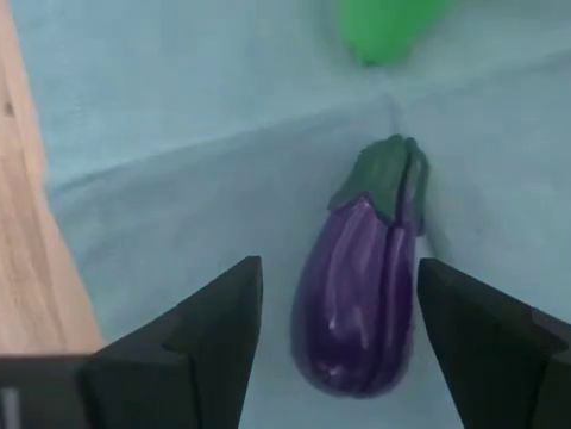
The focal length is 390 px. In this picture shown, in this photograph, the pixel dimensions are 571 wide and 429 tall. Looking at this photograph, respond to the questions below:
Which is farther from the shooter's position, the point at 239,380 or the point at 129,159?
the point at 129,159

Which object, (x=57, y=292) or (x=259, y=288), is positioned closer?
(x=259, y=288)

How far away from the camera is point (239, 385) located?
0.082 m

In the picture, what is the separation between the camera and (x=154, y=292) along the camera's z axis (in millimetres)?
132

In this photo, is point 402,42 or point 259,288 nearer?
point 259,288

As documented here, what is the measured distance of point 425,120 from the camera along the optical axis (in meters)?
0.130

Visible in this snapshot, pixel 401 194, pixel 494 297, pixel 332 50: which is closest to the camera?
pixel 494 297

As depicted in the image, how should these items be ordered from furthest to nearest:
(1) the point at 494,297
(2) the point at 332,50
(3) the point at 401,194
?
(2) the point at 332,50, (3) the point at 401,194, (1) the point at 494,297

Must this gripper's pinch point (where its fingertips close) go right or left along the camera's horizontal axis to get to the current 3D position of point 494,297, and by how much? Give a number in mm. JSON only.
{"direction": "right", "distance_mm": 25}

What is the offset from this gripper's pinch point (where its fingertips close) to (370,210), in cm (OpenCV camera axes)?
(0.6, -1.9, 0.1)

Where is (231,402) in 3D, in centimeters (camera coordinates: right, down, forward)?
(-1.1, 3.7, 7.7)

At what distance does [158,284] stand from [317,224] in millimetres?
56

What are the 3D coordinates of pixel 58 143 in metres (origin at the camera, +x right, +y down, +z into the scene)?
(-0.077, -0.024, 0.136)

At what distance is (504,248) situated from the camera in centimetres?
12.7

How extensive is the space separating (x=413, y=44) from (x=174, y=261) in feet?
0.363

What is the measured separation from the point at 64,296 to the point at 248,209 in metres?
0.069

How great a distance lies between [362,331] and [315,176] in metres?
0.054

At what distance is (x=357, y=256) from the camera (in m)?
0.107

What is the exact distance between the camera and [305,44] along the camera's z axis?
0.436ft

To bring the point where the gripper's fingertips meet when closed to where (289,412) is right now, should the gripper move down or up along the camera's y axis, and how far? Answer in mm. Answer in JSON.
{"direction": "down", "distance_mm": 47}

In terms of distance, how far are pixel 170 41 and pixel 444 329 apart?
0.413 feet

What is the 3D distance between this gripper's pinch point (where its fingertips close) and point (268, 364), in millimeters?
44

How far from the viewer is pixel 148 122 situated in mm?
134

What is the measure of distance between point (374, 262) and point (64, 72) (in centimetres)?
12.2

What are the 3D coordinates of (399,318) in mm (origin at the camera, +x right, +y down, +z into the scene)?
(31, 28, 104)

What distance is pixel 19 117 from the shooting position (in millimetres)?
138

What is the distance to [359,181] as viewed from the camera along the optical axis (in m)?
0.114
